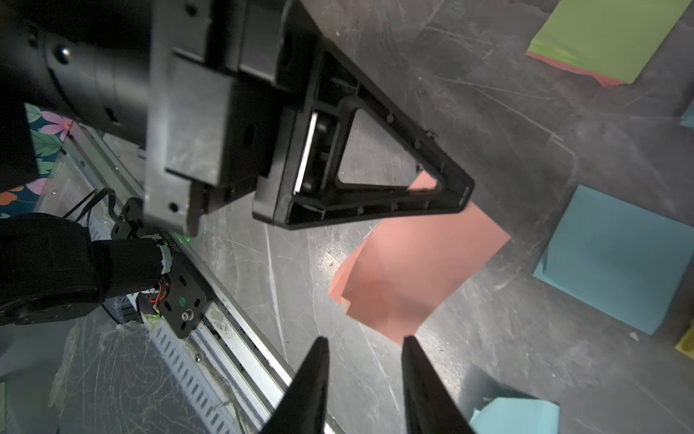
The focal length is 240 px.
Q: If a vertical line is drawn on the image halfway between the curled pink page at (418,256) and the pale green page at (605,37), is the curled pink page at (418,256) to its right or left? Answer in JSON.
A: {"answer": "left"}
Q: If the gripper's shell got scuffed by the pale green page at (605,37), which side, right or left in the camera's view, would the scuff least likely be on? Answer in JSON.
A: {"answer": "left"}
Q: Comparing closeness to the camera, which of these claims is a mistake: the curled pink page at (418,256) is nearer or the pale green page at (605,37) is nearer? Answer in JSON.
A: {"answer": "the pale green page is nearer"}
